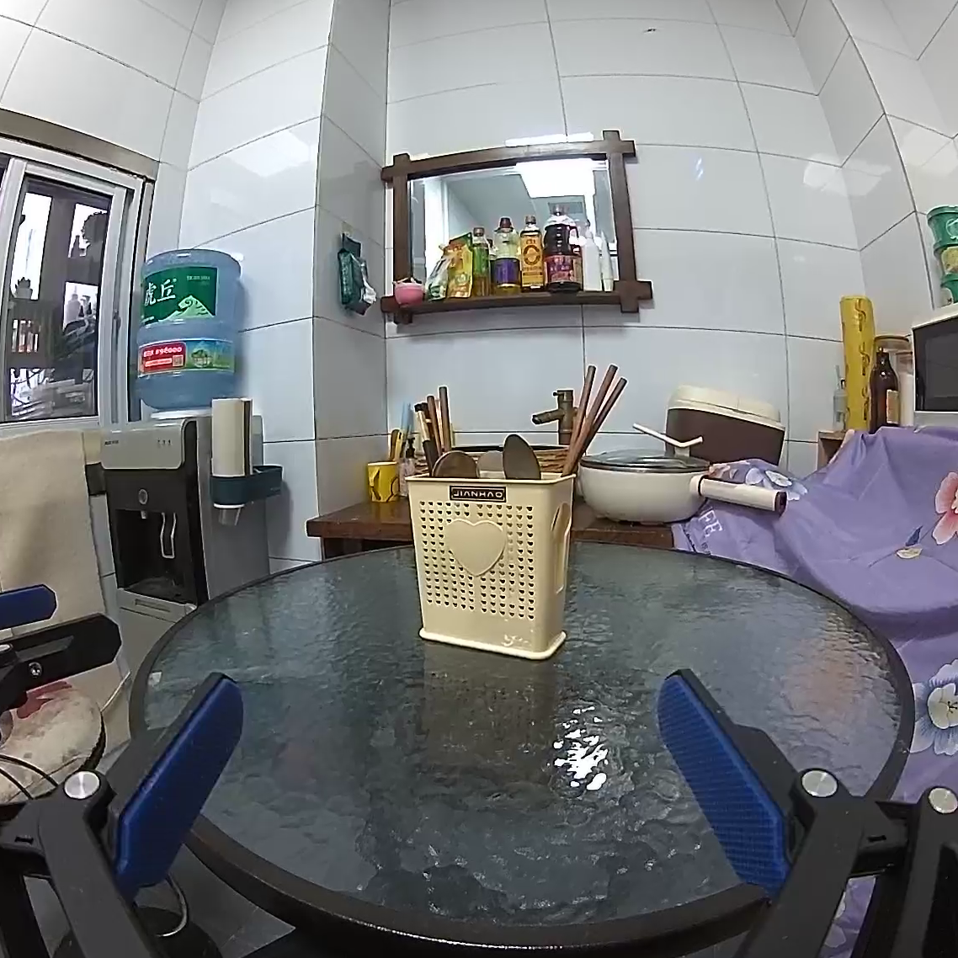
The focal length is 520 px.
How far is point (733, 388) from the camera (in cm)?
124.6
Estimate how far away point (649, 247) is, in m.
1.24
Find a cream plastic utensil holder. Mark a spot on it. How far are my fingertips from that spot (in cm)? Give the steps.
Where the fingertips would meet: pixel (452, 665), depth ≈ 12.9 cm
Cream plastic utensil holder: pixel (492, 540), depth ≈ 43.8 cm
Ahead = object depth - fingertip depth = 43.8 - 12.9 = 30.9 cm
Right of the fingertips ≈ 3.7 cm
Down from the fingertips ≈ -2.2 cm
Straight-line distance = √(ahead² + right² + down²) = √(30.9² + 3.7² + (-2.2)²) = 31.2 cm
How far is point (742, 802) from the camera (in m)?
0.07
